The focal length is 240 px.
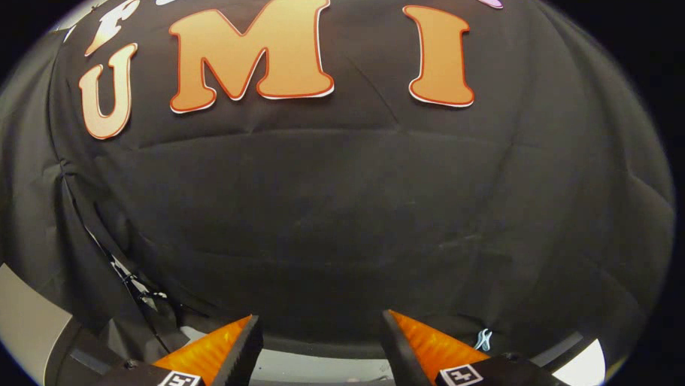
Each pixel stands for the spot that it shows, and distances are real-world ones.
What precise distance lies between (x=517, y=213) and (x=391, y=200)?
40.4 centimetres

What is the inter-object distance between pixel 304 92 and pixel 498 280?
87.9cm

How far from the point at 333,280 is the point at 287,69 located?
0.630 metres

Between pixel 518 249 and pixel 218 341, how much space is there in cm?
84.6

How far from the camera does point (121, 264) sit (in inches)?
24.91

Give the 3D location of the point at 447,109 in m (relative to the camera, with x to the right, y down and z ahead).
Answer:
(0.232, -0.214, 0.465)

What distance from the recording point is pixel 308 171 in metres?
0.526

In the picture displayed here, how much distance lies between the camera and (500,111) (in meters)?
0.458

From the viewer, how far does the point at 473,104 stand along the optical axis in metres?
0.456

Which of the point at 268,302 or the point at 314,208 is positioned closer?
the point at 314,208

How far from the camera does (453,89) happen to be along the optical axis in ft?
1.459

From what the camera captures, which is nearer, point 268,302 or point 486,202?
point 486,202

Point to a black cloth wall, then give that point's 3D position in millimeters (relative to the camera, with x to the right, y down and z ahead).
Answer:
(319,214), at (-53, 59, 568)

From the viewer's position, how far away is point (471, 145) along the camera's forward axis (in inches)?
19.55

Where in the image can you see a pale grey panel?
[16, 315]

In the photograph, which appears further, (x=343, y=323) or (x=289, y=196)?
(x=343, y=323)

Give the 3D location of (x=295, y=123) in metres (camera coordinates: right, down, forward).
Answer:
(-0.094, -0.170, 0.482)

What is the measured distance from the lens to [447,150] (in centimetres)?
50.4

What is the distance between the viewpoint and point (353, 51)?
0.417 m
